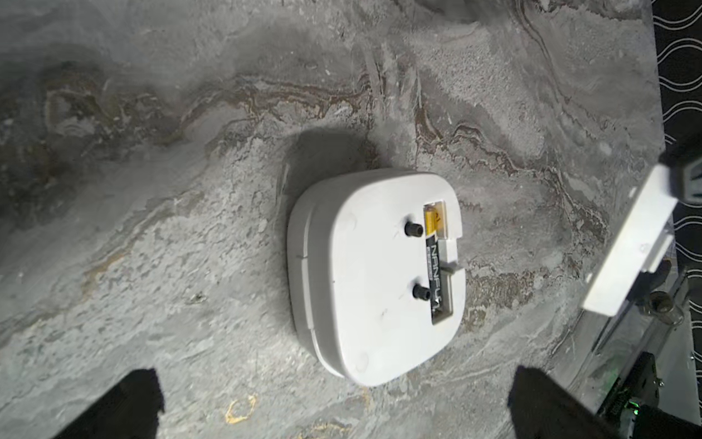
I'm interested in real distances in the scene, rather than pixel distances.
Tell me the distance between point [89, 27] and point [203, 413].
about 15.3 centimetres
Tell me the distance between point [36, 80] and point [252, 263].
about 10.5 centimetres
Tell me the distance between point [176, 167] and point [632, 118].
about 53.5 centimetres
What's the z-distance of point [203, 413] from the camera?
about 16.8 centimetres
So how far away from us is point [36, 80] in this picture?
about 12.2 centimetres
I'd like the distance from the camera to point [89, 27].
about 12.9 centimetres
